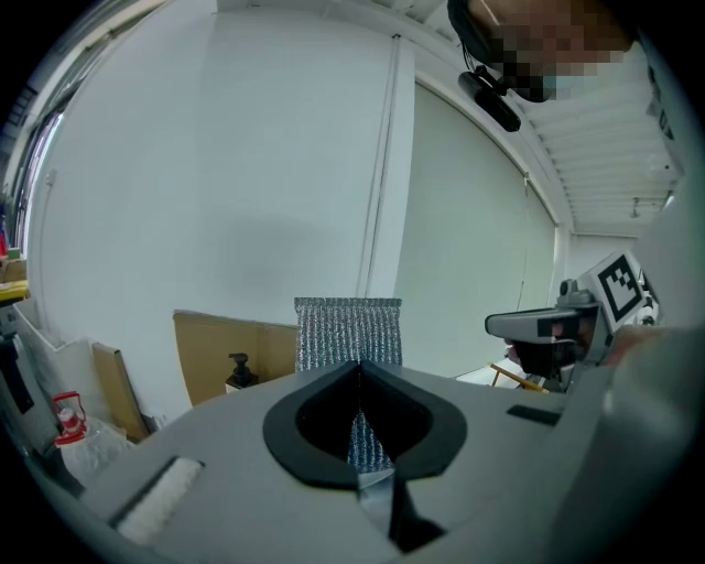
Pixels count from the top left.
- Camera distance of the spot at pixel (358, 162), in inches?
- 18.9 inches.
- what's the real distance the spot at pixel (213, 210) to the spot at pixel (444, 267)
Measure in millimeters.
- 1008 millimeters.
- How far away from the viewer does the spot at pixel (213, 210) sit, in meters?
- 0.369 meters.
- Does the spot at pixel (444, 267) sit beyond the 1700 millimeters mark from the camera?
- Nope.
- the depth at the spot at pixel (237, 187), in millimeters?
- 383 millimeters.
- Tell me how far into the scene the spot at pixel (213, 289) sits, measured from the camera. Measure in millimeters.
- 395 millimeters.
